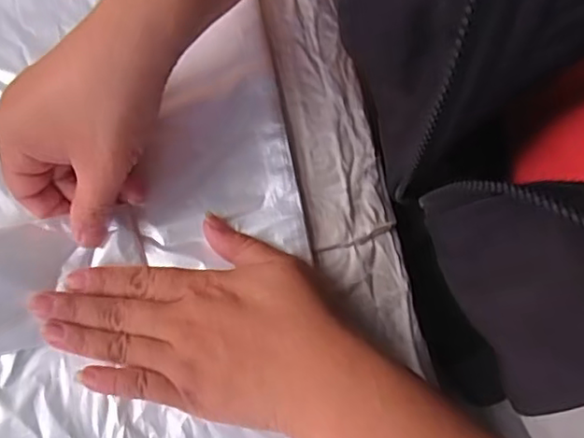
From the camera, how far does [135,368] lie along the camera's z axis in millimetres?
290

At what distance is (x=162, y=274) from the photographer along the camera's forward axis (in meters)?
0.303

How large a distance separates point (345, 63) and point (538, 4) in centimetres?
19.6

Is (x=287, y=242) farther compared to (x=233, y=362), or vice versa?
(x=287, y=242)

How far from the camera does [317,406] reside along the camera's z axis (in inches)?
10.26

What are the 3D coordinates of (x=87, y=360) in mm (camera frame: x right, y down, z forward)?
(-103, 70, 301)

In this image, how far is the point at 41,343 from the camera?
300 millimetres

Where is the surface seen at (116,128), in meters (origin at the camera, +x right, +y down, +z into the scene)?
(-0.079, -0.040, 0.271)

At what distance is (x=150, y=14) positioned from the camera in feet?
0.842

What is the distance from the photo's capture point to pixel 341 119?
35.3cm

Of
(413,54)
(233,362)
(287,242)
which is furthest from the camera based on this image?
(287,242)

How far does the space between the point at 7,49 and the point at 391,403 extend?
27.3 centimetres

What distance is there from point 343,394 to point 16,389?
0.161 m

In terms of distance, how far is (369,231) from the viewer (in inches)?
13.53

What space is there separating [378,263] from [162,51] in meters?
0.162

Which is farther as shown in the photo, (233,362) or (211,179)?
(211,179)

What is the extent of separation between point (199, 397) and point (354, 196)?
13.8 centimetres

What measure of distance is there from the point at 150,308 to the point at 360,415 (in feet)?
0.361

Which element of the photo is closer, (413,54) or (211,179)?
(413,54)

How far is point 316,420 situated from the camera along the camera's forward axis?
0.855ft

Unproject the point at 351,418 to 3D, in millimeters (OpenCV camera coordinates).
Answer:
(23, 81, 255)

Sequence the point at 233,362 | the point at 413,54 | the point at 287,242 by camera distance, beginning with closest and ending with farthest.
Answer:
the point at 413,54 < the point at 233,362 < the point at 287,242

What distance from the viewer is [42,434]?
0.292 meters
